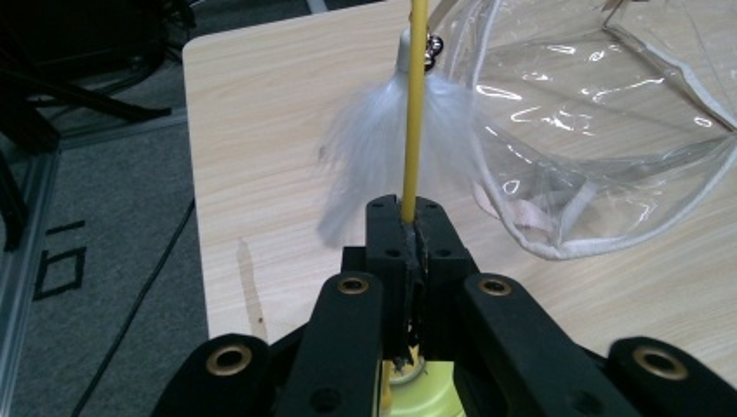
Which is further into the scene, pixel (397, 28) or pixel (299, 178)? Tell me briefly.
Pixel (397, 28) sits farther back.
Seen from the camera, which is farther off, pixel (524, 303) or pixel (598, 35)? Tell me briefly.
Pixel (598, 35) is more distant.
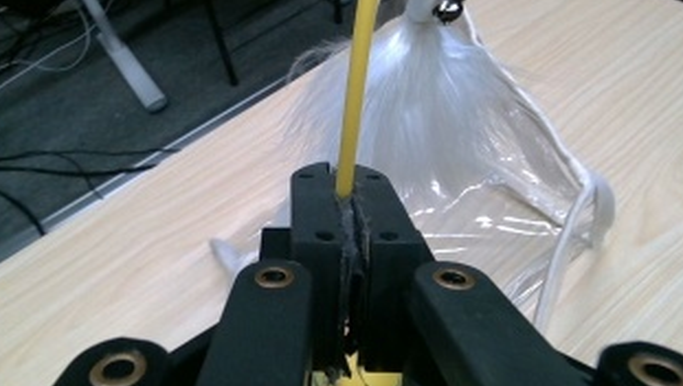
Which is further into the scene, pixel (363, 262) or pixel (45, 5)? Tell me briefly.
Pixel (45, 5) sits farther back.
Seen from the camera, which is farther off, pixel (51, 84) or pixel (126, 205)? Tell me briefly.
Pixel (51, 84) is more distant.
